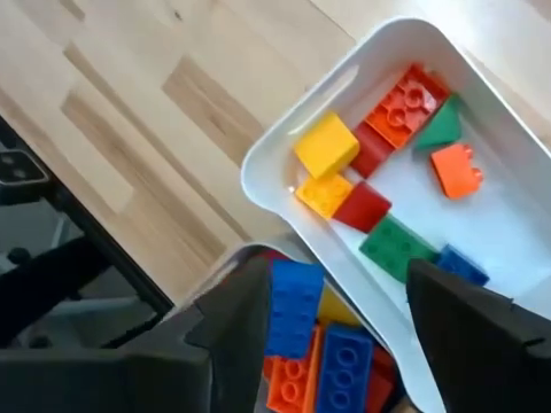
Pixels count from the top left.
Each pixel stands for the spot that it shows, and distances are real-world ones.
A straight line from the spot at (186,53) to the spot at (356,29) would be 14.3 centimeters long.
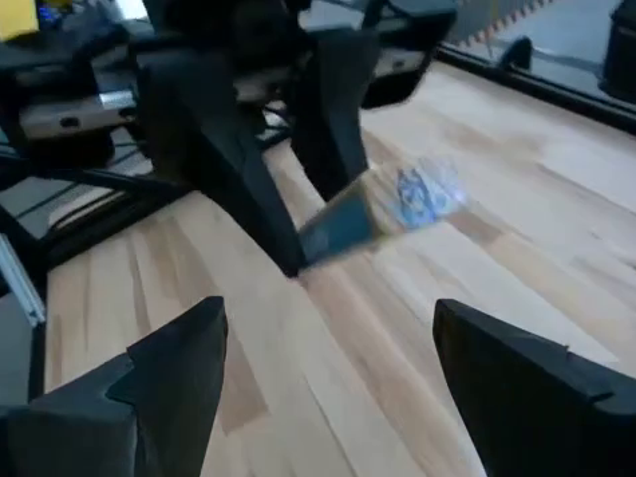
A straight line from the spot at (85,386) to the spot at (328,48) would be 14.9 centimeters long.
